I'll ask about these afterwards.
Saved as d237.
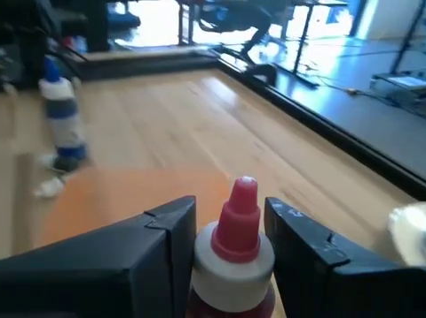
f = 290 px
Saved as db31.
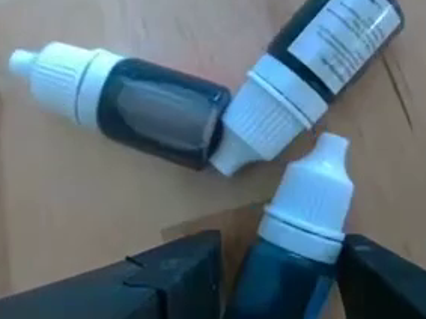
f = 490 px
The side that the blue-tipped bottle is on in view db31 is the right.
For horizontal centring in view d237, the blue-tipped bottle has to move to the right.
